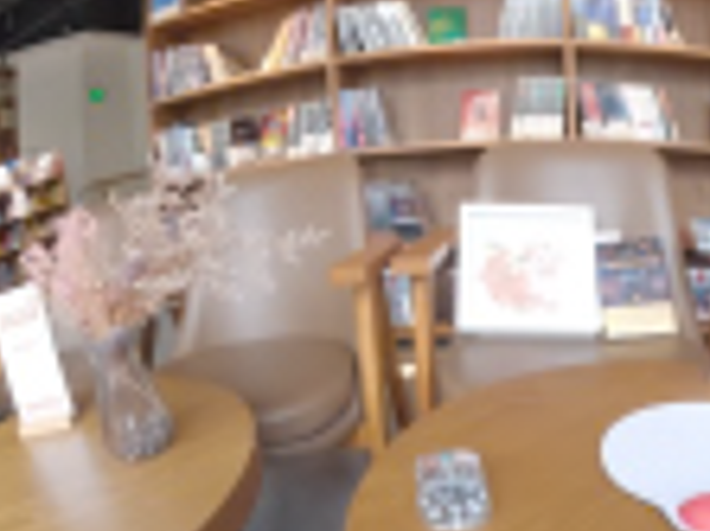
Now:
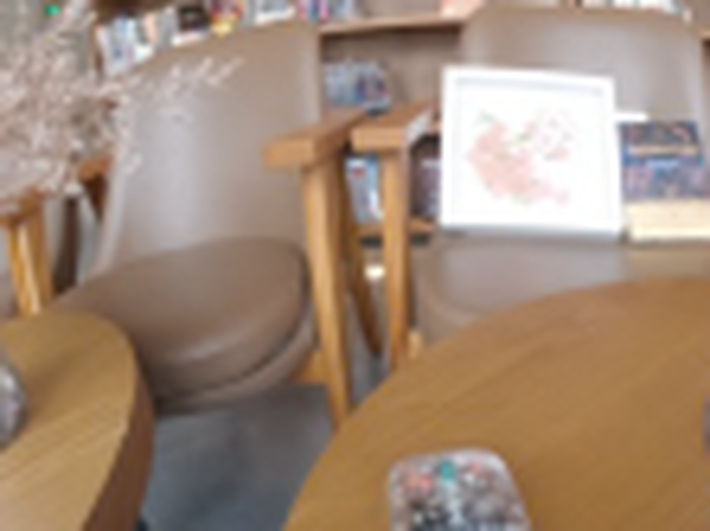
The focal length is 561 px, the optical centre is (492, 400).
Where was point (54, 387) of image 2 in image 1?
[189, 422]
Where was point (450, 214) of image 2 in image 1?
[466, 321]
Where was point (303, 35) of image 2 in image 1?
[349, 170]
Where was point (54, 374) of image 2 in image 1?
[186, 415]
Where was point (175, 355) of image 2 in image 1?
[261, 416]
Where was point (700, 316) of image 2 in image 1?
[620, 384]
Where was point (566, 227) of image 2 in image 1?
[555, 329]
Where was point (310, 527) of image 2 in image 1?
[371, 487]
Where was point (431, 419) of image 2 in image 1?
[441, 440]
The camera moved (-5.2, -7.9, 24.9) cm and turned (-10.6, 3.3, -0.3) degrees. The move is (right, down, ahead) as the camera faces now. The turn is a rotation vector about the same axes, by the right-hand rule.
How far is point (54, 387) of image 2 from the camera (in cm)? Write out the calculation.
Match in image 1: (189, 422)
Lens distortion: too large to triangulate
Depth ≈ 36.5 cm
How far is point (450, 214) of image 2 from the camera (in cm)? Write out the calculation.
Match in image 1: (466, 321)
Lens distortion: too large to triangulate
Depth ≈ 84.0 cm
